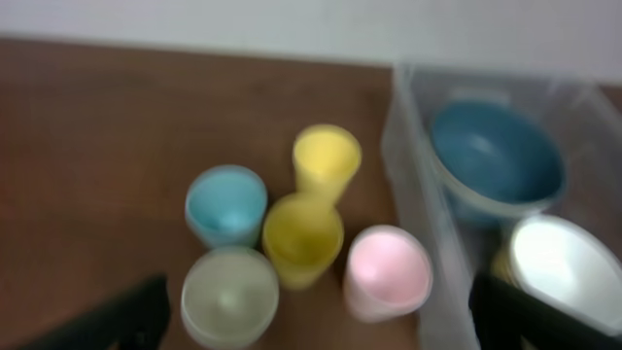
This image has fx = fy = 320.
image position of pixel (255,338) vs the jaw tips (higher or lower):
lower
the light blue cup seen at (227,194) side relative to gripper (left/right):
left
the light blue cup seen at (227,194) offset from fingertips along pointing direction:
23.2 cm
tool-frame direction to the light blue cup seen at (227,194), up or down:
down
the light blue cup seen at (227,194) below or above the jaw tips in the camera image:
above
